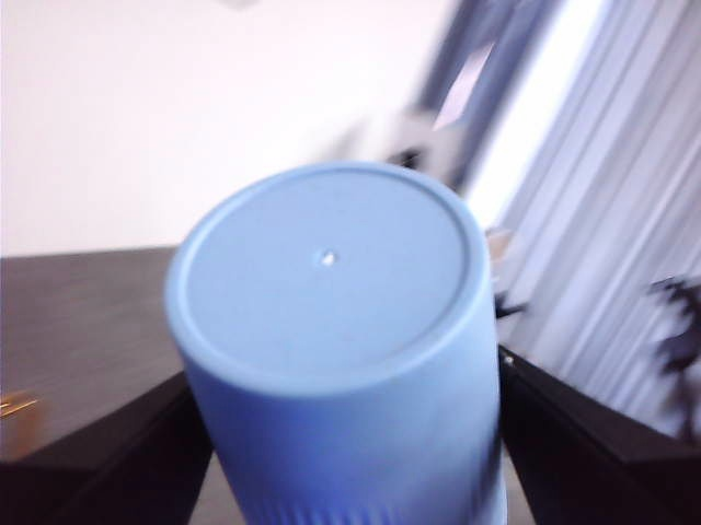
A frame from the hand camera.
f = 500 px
The distance from the surface at (369, 185) to the blue cup at pixel (334, 327) is 3 cm.
The distance from the surface at (325, 108) to the surface at (218, 278) is 102 cm.
The distance from the surface at (271, 117) to the surface at (370, 28) is 29 cm.
The distance from the surface at (390, 125) to the surface at (564, 476) is 124 cm.
